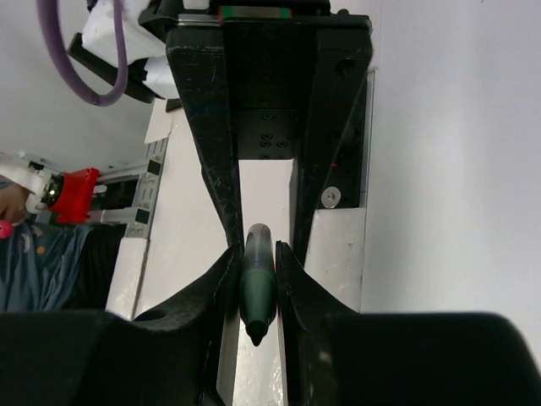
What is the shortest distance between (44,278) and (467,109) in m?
0.90

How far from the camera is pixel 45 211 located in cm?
77.9

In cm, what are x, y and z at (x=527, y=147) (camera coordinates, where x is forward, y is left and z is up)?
(33.1, -25.6, 5.8)

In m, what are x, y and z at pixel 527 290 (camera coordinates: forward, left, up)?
(0.301, -0.232, -0.078)

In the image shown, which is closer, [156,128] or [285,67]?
[285,67]

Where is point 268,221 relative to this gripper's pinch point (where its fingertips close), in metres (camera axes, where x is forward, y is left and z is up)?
(0.370, 0.001, -0.005)

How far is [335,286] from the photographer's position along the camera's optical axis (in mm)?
417

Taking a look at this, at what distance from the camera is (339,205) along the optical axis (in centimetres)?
43.8

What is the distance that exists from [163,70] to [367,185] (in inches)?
11.82

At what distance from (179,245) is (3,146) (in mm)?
1092

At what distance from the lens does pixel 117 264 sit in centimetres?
69.9

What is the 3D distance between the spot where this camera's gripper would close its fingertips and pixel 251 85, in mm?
75

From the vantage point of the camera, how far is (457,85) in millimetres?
392

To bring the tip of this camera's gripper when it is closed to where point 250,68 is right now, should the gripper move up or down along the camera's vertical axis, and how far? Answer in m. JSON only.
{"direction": "up", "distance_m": 0.079}

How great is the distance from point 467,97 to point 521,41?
7.5cm

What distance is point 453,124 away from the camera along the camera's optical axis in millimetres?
382

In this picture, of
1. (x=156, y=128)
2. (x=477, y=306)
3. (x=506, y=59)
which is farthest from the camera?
(x=156, y=128)

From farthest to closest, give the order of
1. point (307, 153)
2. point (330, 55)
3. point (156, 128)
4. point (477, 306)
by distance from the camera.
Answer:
point (156, 128) → point (477, 306) → point (307, 153) → point (330, 55)

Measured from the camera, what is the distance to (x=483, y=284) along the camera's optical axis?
1.060 ft

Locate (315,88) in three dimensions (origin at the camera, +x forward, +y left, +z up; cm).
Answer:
(13.7, -1.8, 4.8)

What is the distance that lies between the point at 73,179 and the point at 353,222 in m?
0.66

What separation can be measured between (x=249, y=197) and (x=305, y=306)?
485 mm

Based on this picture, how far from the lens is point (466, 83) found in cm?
38.6

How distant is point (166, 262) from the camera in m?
0.63

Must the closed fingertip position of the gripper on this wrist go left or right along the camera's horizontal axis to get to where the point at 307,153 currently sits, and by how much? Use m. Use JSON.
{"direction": "right", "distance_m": 0.022}

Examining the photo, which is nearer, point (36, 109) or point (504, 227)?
point (504, 227)

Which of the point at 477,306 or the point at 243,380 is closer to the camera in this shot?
the point at 477,306
